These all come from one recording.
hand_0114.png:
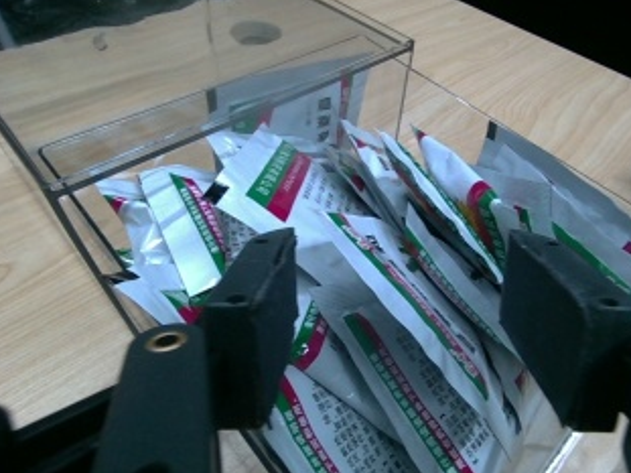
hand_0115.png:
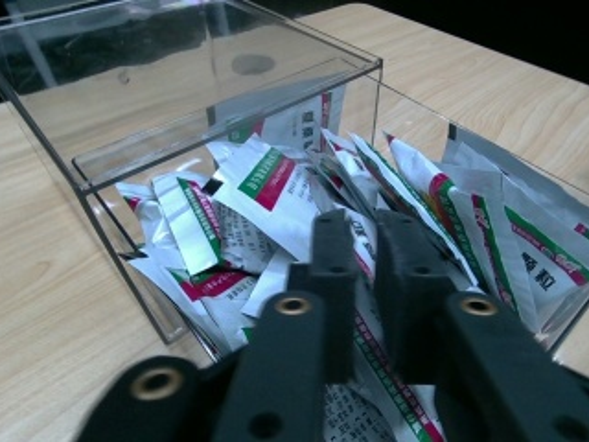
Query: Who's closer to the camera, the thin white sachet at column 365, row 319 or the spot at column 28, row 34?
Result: the thin white sachet at column 365, row 319
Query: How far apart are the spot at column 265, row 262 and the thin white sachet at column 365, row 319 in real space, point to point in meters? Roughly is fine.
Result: around 0.05 metres
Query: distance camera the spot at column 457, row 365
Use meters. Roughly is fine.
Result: around 0.06 metres
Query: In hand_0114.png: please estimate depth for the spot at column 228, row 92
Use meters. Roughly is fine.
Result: around 0.17 metres
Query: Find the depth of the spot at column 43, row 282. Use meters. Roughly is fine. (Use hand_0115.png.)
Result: around 0.25 metres
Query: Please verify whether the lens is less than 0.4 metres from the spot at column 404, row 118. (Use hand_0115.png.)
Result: yes
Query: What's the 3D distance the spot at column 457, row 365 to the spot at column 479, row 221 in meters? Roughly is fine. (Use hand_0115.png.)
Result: around 0.09 metres
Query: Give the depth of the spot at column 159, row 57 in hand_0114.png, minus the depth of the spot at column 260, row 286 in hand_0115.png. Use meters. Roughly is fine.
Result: 0.19 metres
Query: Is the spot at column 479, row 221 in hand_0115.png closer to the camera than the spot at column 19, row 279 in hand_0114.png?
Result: yes
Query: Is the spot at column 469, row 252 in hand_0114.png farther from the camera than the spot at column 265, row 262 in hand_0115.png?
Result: no
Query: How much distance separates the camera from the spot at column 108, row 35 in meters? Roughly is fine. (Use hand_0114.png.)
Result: around 0.29 metres
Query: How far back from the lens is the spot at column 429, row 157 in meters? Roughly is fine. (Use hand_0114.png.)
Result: around 0.17 metres
